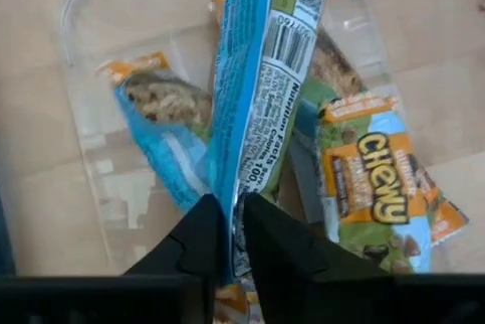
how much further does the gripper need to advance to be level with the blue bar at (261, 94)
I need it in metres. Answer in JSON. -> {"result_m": 0.006}
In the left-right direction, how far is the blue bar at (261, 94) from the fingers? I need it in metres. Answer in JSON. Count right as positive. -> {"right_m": 0.010}
